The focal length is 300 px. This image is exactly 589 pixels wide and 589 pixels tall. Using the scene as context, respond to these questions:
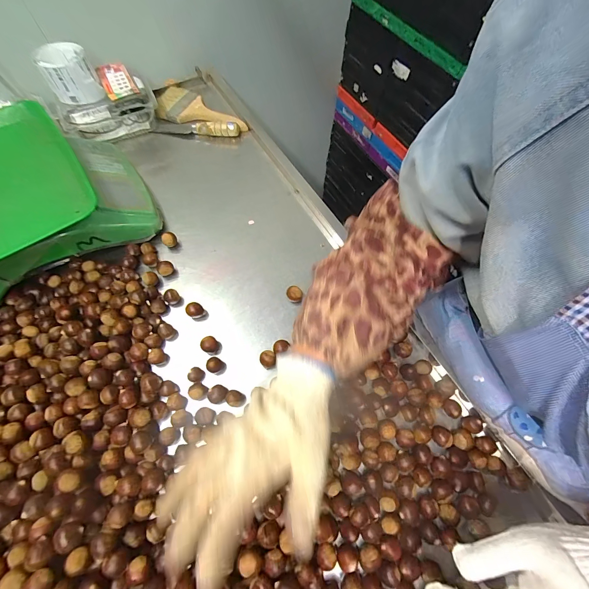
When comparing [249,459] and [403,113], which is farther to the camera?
[403,113]

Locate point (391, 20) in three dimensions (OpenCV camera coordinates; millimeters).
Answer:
(220, -619, 675)

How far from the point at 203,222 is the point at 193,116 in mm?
277

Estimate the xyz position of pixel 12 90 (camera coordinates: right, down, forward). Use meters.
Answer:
(-0.505, -0.366, 0.535)

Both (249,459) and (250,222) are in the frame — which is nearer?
(249,459)

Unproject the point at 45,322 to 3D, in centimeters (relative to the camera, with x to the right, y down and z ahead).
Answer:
(-34.1, 3.9, 41.0)

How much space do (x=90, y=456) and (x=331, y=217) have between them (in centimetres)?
46.3

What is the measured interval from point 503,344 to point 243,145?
0.595 meters

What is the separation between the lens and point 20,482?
310 millimetres

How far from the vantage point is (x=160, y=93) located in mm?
627

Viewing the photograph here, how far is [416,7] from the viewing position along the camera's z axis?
0.623 metres

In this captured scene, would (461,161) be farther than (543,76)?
Yes

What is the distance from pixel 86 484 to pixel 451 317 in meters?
0.455

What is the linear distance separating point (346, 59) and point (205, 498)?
1.047 meters

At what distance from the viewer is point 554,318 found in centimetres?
17.5

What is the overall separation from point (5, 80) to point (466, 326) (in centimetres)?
83.1

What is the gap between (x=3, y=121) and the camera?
1.519ft

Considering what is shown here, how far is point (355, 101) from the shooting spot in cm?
92.8

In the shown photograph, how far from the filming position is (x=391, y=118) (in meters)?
0.852

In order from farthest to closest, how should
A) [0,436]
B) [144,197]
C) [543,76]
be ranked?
[144,197]
[0,436]
[543,76]

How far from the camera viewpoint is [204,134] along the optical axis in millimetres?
611

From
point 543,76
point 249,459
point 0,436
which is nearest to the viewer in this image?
point 543,76

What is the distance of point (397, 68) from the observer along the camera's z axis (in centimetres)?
72.0
